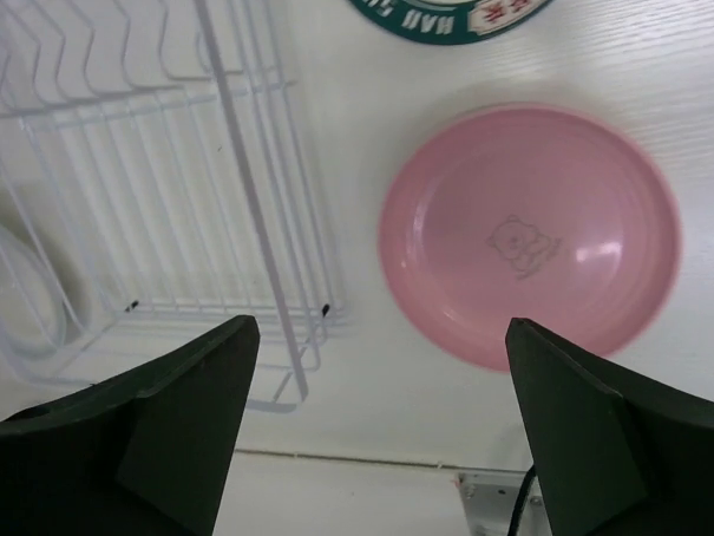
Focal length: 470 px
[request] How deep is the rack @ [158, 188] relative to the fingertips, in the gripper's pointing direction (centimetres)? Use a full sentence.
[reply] The forward offset of the rack @ [158, 188] from the gripper's fingertips along the gripper's pointing direction is 24.8 centimetres.
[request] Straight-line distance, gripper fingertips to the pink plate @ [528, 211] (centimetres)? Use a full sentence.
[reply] The distance separating the pink plate @ [528, 211] from the fingertips is 21.1 centimetres.
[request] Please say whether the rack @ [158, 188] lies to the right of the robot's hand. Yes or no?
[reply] No
